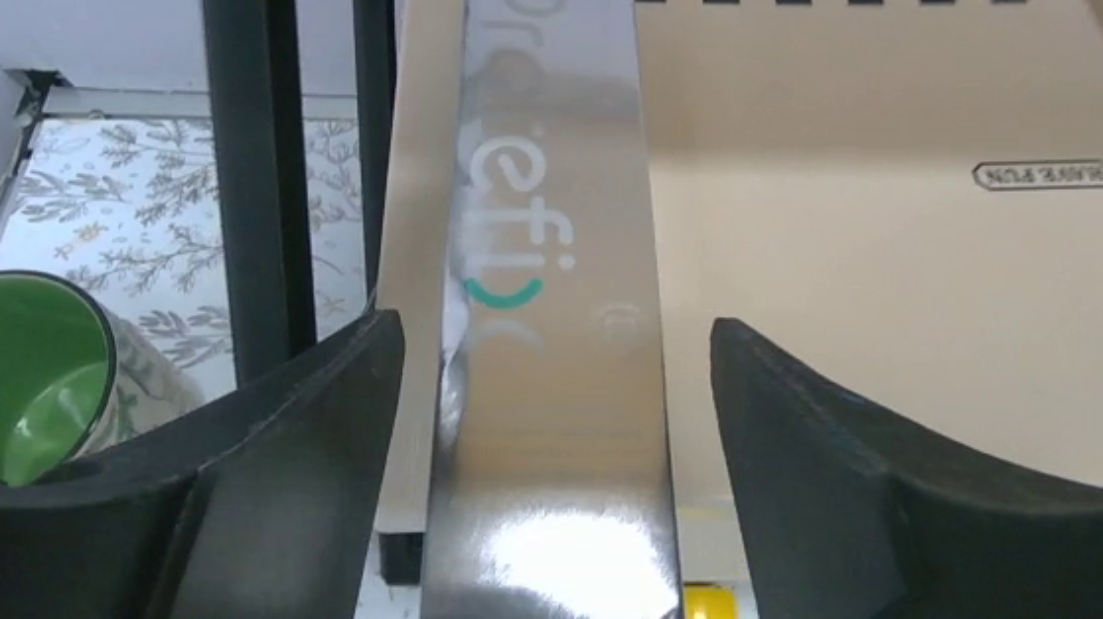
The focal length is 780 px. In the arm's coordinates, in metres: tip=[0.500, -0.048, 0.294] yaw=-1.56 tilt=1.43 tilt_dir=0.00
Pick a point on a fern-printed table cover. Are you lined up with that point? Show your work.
Fern-printed table cover: pixel (113, 213)
Spot straight below the gripper: (553, 333)
Gap right in the picture ≈ -0.250 m
Gap up in the picture ≈ 0.190 m
Picture right, in the arm's axes = (cos(yaw), sin(yaw)) = (cos(-1.56), sin(-1.56)) = (0.011, -1.000)
Picture up, in the arm's axes = (-sin(yaw), cos(yaw)) = (1.000, 0.011)
Move = gap right × picture right + gap up × picture up = -0.250 × (0.011, -1.000) + 0.190 × (1.000, 0.011) = (0.187, 0.252) m
New position = tip + move = (0.500, -0.048) + (0.187, 0.252) = (0.687, 0.204) m
Length of the move = √(0.187² + 0.252²) = 0.314 m
Lined up (within 0.02 m)? 0.314 ≥ 0.02, so no
